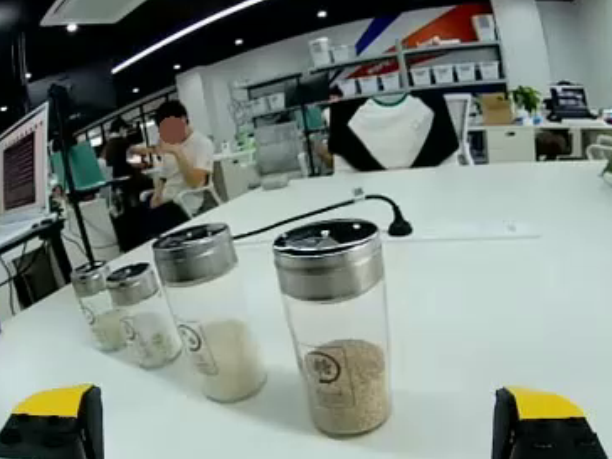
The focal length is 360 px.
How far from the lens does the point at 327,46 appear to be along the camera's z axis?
15.965 feet

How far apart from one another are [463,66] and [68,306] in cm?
497.5

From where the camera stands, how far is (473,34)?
13.444ft

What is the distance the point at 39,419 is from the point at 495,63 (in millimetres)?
5171

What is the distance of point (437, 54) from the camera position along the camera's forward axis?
4350mm

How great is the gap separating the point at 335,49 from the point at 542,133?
337.4 centimetres

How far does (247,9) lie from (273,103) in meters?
1.602

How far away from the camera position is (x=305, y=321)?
16.5cm

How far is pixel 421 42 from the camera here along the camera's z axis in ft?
14.782

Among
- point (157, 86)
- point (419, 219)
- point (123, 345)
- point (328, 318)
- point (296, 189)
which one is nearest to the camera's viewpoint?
point (328, 318)

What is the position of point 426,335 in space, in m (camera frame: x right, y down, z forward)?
(0.099, 0.086, 0.270)

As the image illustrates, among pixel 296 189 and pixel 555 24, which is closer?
pixel 296 189

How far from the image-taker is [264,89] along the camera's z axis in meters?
5.580

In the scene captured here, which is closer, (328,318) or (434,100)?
(328,318)

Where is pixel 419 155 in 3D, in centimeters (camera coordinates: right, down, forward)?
(40.1, -26.1, 119.1)

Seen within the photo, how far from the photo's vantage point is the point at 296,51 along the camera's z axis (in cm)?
530.0

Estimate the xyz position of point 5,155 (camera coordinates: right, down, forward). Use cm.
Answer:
(-76.4, -19.2, 65.0)

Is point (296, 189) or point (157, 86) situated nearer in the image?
point (296, 189)

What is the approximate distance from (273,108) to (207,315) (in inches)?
221.82

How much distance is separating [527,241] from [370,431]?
0.342m

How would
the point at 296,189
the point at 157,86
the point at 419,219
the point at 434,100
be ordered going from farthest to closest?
the point at 157,86 > the point at 434,100 > the point at 296,189 > the point at 419,219

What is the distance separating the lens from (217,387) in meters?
0.227

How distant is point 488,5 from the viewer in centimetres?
386.3
